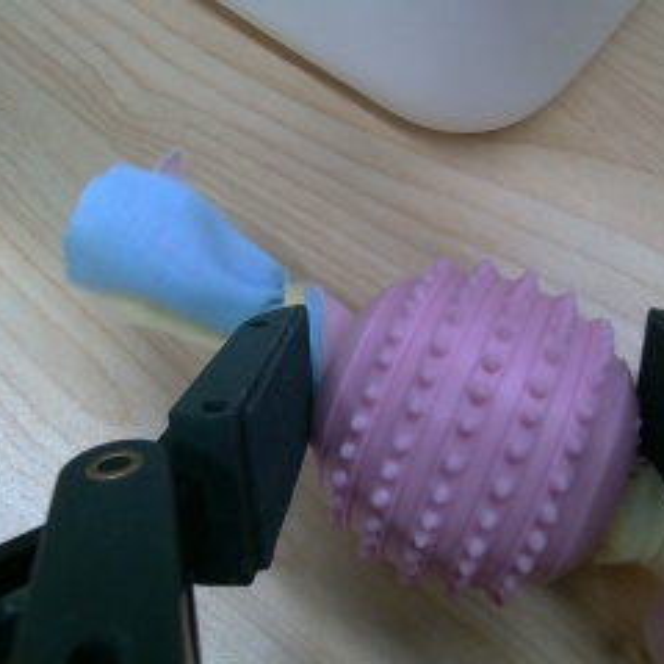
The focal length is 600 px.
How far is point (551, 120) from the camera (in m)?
0.169
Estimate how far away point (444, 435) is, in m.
0.085
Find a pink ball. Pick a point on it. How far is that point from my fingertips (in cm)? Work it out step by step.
Where the fingertips would meet: at (472, 378), depth ≈ 11.2 cm
Pink ball: at (477, 432), depth ≈ 8.4 cm
Ahead = object depth - fingertip depth = 8.4 - 11.2 = -2.8 cm
Right of the fingertips ≈ -0.1 cm
Down from the fingertips ≈ 0.6 cm
Total distance = sqrt(ahead^2 + right^2 + down^2) = sqrt((-2.8)^2 + (-0.1)^2 + 0.6^2) = 2.9 cm
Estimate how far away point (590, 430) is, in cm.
8.8
